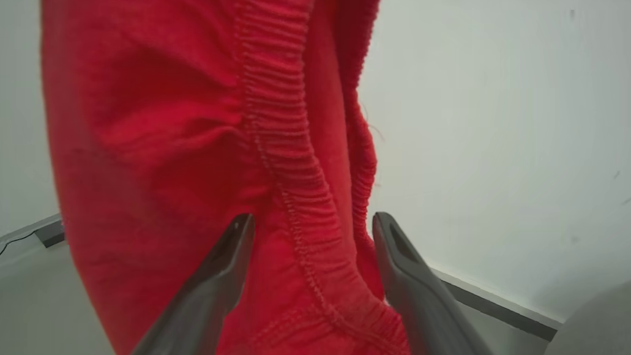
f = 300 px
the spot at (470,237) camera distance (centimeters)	58
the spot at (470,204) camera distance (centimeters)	56
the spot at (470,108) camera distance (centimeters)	52
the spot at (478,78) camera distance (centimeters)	50
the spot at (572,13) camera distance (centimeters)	41
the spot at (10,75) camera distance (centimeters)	59
